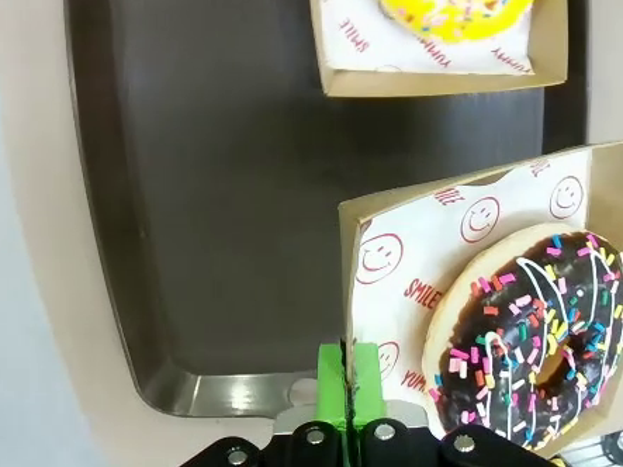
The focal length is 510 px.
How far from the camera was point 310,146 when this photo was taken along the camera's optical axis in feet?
0.935

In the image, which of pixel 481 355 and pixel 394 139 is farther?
pixel 394 139

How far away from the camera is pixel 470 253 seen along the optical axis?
152mm

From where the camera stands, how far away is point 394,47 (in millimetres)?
258

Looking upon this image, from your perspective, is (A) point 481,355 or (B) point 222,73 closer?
(A) point 481,355

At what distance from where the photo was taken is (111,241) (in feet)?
0.945

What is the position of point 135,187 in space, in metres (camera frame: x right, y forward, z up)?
(-0.106, 0.293, 0.027)

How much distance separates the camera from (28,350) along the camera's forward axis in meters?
0.342

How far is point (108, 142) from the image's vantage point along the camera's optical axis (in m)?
0.275

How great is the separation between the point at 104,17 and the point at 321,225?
0.176 m

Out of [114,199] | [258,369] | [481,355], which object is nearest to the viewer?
[481,355]

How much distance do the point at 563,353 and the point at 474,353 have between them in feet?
0.129

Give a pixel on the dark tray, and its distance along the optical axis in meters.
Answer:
[198,141], 0.284 meters

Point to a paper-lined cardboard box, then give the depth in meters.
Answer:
(432, 242), 0.144 meters

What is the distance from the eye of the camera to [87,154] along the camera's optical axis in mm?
264

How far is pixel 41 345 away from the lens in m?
0.340

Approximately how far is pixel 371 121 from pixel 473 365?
0.167 meters

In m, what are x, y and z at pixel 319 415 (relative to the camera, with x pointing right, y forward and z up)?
(0.002, 0.114, -0.043)
